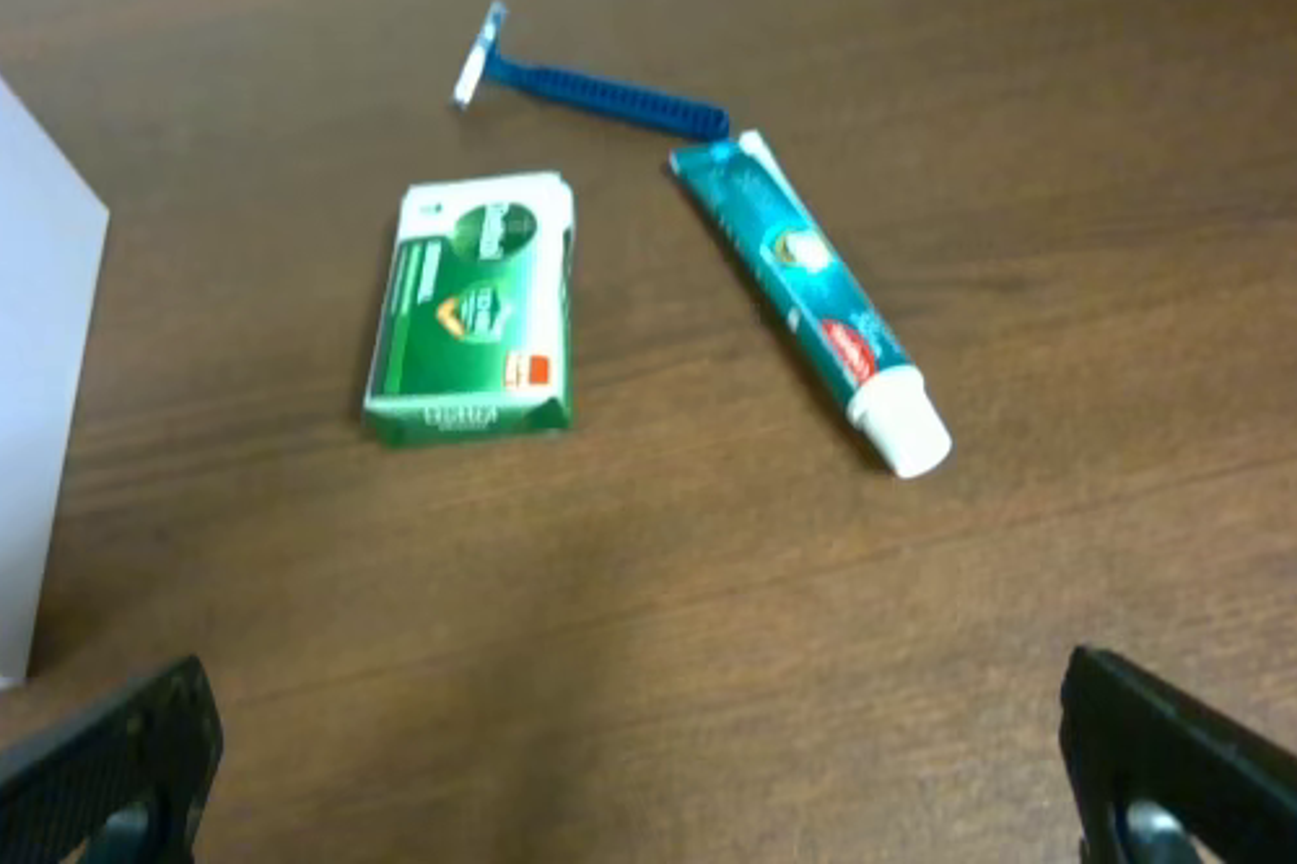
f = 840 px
Operator: From the camera's view, a person staring at the green packet at pixel (465, 382) hears 'look at the toothpaste tube at pixel (732, 175)'. Which way do they turn, left or right?
Robot: Right
Operator: Which way would a fan aimed from the toothpaste tube at pixel (732, 175) at the green packet at pixel (465, 382) push the air, right or left as seen by the camera?
Robot: Left
